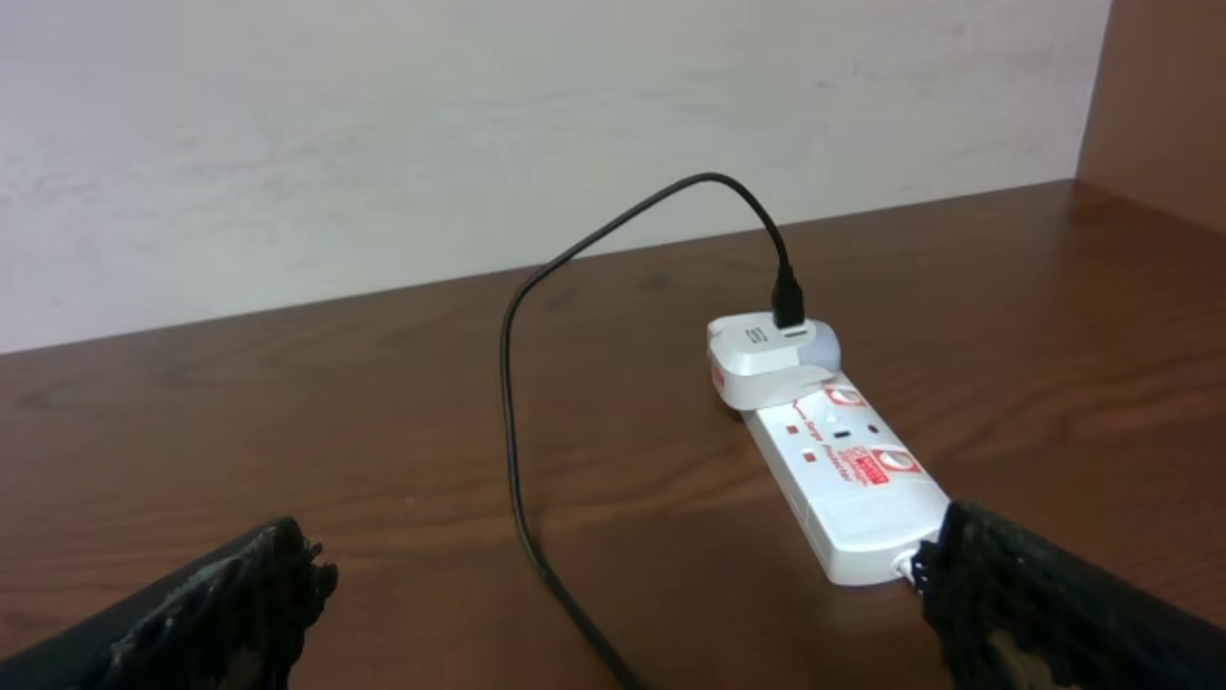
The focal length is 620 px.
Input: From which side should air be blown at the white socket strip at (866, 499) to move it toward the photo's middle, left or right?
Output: right
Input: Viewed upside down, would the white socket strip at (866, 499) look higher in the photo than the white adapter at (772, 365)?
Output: yes
